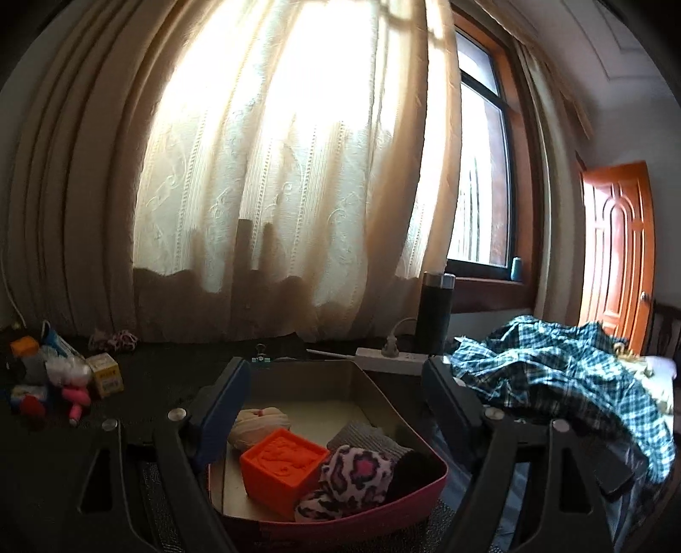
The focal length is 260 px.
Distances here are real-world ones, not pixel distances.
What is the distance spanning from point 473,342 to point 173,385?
0.622 metres

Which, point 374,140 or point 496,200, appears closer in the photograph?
point 374,140

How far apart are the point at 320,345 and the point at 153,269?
39.7 cm

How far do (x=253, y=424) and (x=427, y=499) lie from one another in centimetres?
16.3

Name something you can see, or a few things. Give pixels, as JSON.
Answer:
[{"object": "red-walled container", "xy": [341, 517]}]

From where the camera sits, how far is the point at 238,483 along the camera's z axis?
0.588 ft

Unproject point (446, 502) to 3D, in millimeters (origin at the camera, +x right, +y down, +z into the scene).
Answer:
(102, 195, 164)

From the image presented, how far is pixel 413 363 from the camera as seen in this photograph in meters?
0.454

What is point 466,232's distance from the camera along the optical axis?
0.954 m

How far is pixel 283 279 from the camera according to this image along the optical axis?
0.539 m

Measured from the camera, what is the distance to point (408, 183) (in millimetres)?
537

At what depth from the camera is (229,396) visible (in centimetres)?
8.7

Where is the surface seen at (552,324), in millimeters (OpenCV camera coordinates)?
(752, 118, 669)

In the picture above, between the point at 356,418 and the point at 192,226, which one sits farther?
the point at 192,226

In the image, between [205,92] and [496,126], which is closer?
[205,92]

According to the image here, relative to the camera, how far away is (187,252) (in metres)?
0.459

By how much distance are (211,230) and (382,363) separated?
397 mm

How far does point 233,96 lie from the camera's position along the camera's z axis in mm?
382
